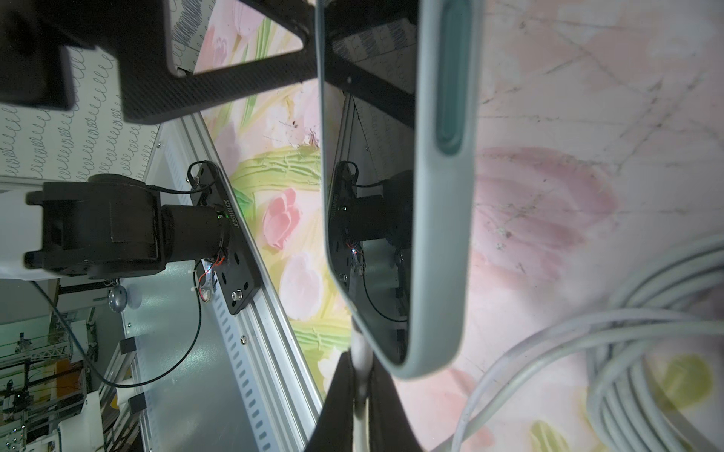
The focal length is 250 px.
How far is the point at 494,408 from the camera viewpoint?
14.7 cm

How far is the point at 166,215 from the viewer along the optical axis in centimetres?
27.7

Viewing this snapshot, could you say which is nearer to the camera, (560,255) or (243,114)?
(560,255)

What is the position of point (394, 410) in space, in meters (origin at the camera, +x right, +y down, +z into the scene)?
(0.009, 0.046, 0.066)

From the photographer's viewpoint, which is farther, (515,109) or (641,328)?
(515,109)

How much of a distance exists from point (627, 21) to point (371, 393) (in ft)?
0.60

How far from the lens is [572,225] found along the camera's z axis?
0.13 metres

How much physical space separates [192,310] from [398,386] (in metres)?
0.36

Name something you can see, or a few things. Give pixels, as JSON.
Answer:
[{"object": "charging cable", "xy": [361, 353]}]

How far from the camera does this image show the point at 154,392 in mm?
499

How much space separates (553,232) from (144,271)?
0.34 metres

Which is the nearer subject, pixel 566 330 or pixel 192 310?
pixel 566 330

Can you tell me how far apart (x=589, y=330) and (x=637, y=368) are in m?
0.02

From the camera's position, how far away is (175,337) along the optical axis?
0.44 m

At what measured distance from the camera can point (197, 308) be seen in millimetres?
386

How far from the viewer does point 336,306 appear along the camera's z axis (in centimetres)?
22.2

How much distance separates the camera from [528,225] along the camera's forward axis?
0.14 m

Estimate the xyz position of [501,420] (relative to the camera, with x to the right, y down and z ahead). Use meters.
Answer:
(0.083, 0.108, 0.146)
